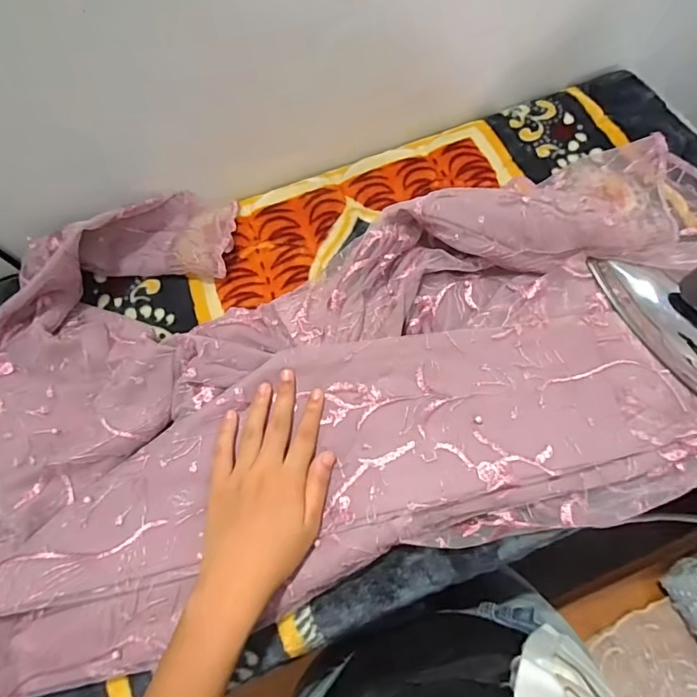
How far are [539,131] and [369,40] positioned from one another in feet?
0.69

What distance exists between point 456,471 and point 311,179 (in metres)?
0.34

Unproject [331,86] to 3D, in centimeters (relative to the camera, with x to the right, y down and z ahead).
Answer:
(-1.8, -28.2, 49.3)

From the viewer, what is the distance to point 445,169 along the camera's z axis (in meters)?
0.51

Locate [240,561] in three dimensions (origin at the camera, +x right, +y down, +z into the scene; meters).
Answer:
(-0.071, 0.138, 0.336)

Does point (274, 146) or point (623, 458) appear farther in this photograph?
point (274, 146)

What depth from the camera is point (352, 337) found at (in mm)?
413

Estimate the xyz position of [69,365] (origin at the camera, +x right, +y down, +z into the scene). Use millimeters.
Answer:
(-239, 12, 421)

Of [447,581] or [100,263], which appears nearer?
[447,581]

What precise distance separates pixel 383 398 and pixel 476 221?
16.4 cm

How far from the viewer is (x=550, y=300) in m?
0.42

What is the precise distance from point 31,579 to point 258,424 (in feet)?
0.57

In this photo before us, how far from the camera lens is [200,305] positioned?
0.47m

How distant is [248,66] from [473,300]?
1.066 feet

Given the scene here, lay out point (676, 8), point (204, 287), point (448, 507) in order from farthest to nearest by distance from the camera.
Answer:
point (676, 8) → point (204, 287) → point (448, 507)

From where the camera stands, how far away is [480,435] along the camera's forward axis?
0.38m

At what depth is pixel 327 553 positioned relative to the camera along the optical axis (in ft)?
1.19

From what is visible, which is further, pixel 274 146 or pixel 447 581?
pixel 274 146

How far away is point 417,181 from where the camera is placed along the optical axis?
19.89 inches

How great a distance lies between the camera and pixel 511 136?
0.52 m

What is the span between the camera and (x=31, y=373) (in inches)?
16.36

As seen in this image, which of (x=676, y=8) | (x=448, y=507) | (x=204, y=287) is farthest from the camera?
(x=676, y=8)

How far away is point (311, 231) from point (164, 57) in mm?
212
